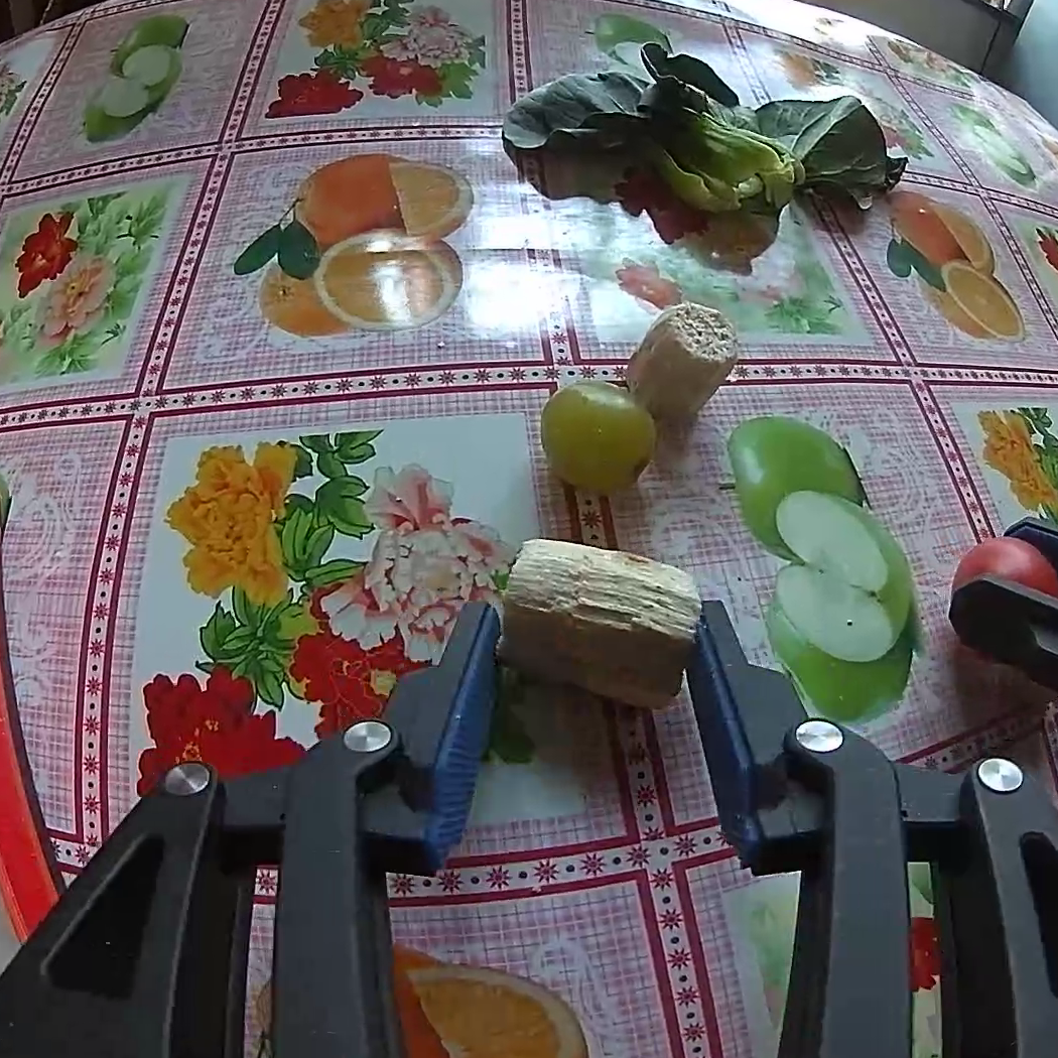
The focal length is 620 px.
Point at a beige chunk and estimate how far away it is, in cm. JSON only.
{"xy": [608, 623], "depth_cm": 10.9}
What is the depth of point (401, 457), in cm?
14.9
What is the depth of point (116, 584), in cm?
11.6
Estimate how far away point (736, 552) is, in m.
0.15
